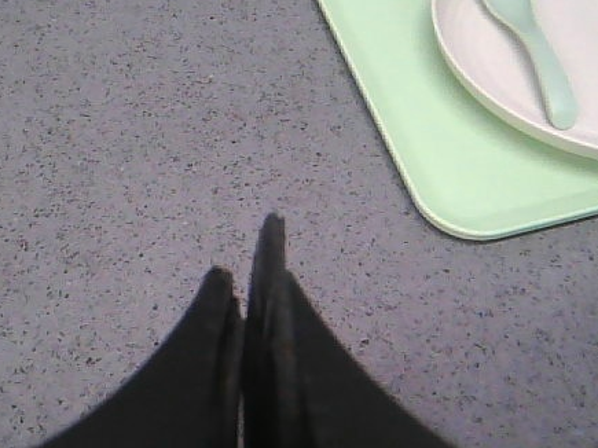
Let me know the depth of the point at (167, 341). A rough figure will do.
Approximately 9 cm
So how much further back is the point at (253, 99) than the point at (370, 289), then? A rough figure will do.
Approximately 7 cm
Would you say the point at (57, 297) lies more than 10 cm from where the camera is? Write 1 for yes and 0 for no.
1
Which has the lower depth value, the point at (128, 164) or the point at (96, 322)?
The point at (96, 322)
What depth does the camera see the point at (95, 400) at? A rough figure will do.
Approximately 32 cm
